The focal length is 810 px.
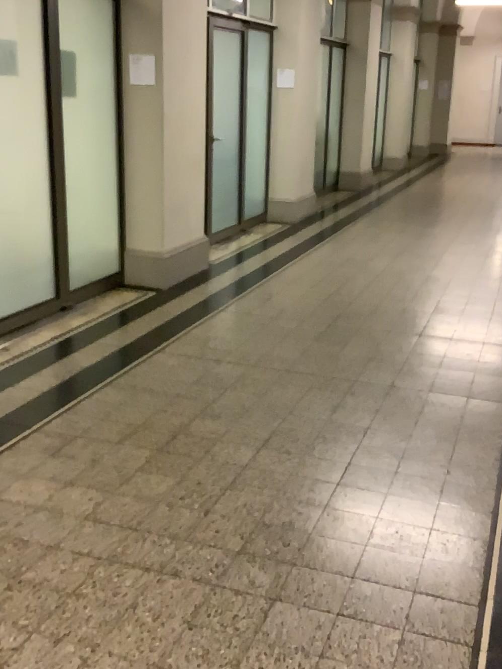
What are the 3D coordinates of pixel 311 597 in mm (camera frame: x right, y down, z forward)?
(190, 821, 2571)

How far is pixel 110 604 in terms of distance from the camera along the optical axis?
8.26ft

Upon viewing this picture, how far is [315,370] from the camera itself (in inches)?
178

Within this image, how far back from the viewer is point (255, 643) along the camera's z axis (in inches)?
92.9

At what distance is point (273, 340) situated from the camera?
497 centimetres

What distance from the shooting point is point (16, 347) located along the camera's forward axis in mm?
4657

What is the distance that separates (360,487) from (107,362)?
72.3 inches

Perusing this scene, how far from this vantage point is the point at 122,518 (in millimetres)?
3011

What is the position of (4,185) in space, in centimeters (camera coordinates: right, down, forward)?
(-148, -90, 488)

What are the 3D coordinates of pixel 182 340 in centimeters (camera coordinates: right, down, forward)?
(-41, 3, 493)

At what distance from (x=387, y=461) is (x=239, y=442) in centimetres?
66

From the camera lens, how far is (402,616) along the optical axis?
2496 mm

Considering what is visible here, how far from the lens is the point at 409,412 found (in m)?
4.00

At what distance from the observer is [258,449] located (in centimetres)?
358
